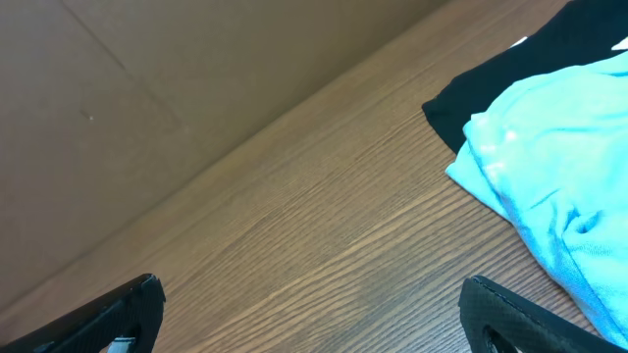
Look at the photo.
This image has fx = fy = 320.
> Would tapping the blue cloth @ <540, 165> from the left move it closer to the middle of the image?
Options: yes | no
no
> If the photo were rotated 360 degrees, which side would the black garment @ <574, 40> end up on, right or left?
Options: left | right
right
